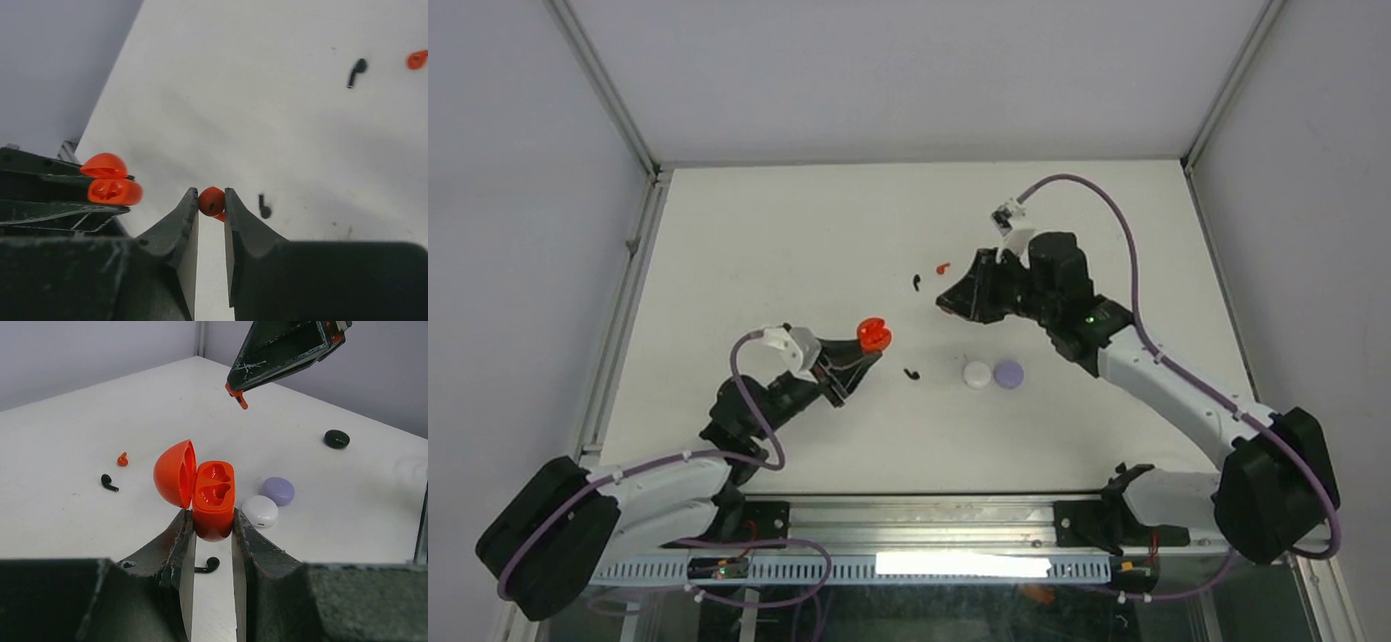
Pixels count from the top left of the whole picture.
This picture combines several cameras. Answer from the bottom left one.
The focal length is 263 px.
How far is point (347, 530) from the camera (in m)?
0.36
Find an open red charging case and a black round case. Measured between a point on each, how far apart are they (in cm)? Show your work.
Open red charging case: at (214, 496), depth ~ 12.9 cm
Black round case: at (335, 439), depth ~ 51.5 cm
Offset across the image ~ 25.8 cm
Depth offset = 51.5 - 12.9 = 38.6 cm
Straight-line distance = sqrt(offset across the image**2 + depth offset**2) = sqrt(25.8**2 + 38.6**2) = 46.4 cm
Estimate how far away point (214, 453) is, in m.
0.47
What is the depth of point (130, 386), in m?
0.63
